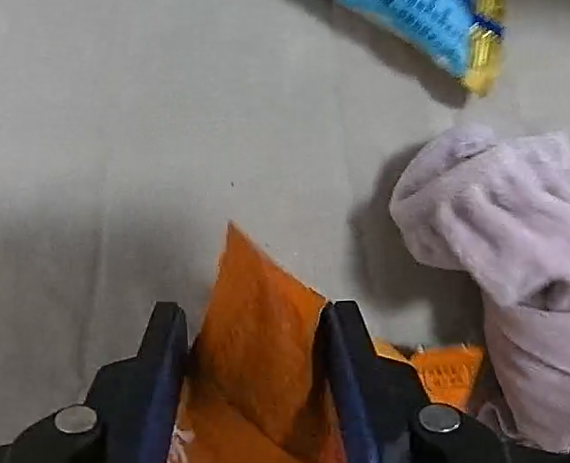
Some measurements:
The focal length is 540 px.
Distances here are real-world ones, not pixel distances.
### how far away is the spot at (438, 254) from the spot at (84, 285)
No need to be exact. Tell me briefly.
I'd say 0.11 meters.

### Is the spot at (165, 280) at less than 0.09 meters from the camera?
No.

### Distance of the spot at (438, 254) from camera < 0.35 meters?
Yes.

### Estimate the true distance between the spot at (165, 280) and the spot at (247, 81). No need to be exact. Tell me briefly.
Around 0.07 meters.

